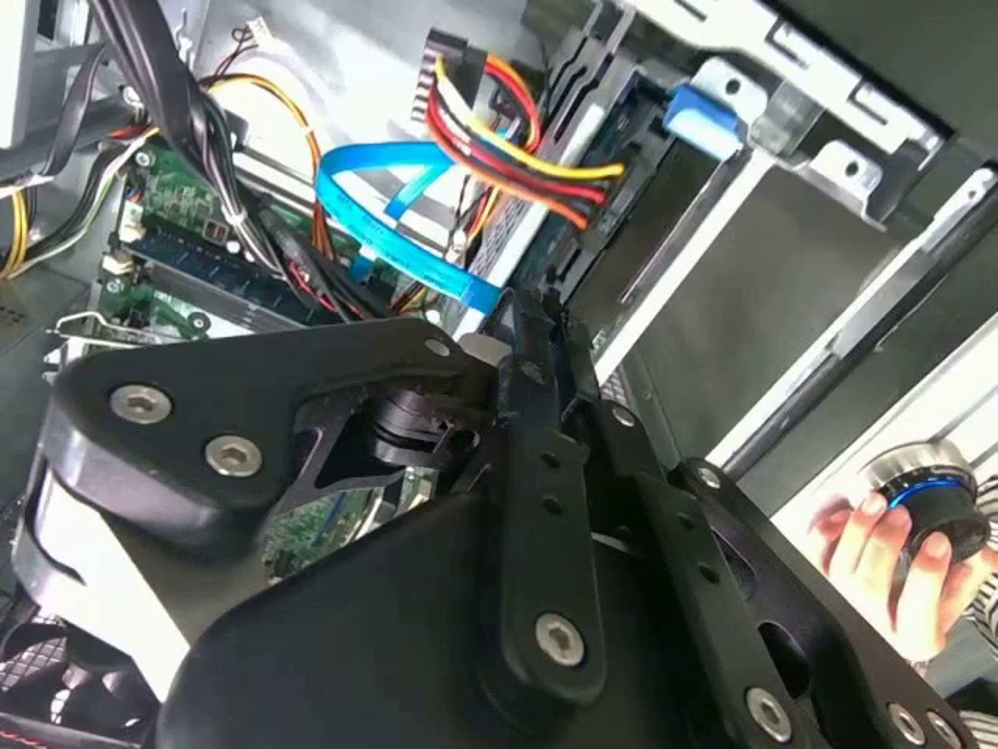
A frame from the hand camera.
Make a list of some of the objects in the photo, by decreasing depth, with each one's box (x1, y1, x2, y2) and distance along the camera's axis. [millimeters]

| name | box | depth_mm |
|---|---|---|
| green circuit board | [264, 490, 371, 579] | 406 |
| green circuit board | [97, 276, 206, 340] | 318 |
| black cable bundle | [25, 145, 123, 262] | 291 |
| green circuit board | [136, 144, 359, 257] | 289 |
| black cable bundle | [260, 209, 391, 321] | 251 |
| black cable bundle | [37, 45, 104, 176] | 201 |
| black cable bundle | [90, 0, 284, 276] | 157 |
| multicolored power cable | [427, 56, 624, 240] | 148 |

